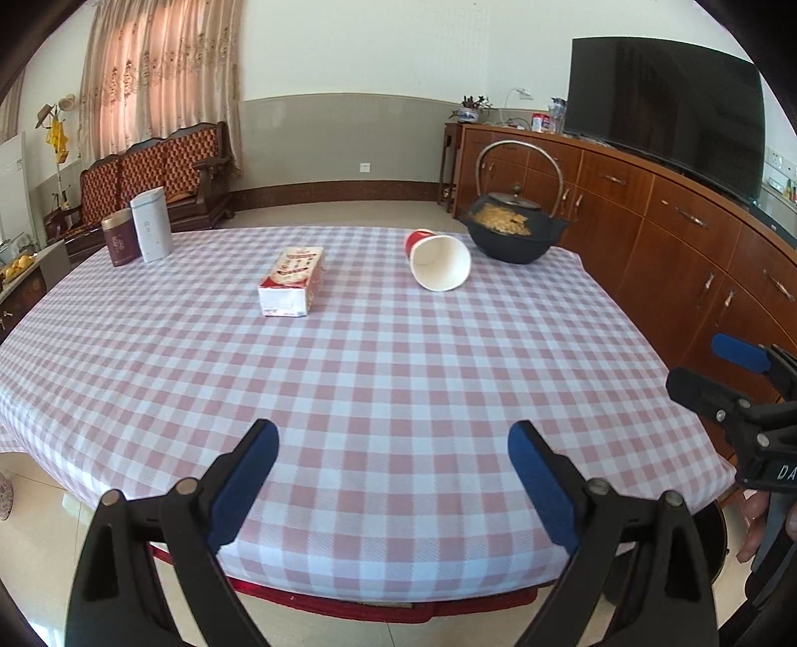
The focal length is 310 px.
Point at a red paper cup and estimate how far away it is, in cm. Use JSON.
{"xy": [438, 257], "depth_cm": 34.2}
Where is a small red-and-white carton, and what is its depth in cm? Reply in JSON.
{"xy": [289, 290], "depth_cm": 28.6}
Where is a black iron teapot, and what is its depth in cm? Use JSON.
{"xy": [510, 228], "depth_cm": 38.9}
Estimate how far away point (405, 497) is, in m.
0.164
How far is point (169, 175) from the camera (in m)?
1.673
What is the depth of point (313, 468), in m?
0.177
